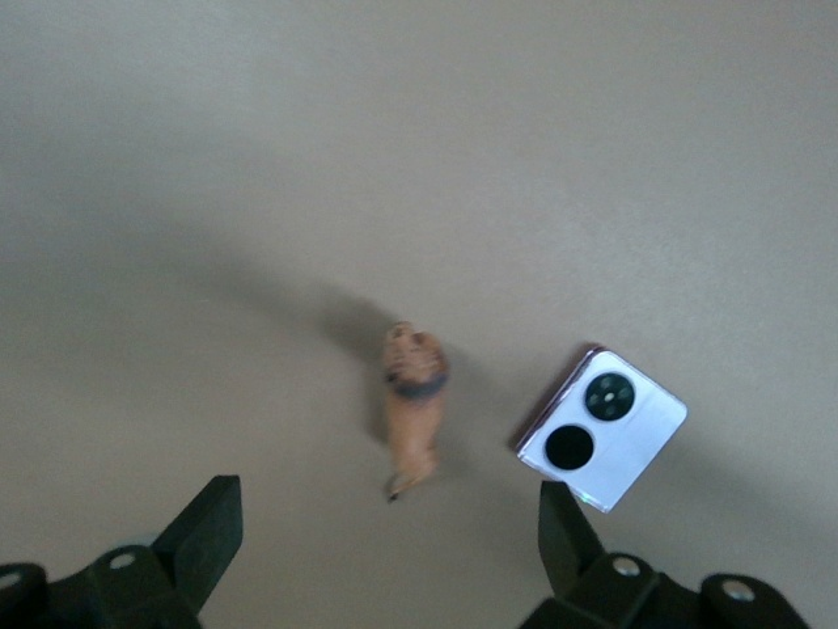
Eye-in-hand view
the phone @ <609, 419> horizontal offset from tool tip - 0.122 m right
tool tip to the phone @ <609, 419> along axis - 0.140 m
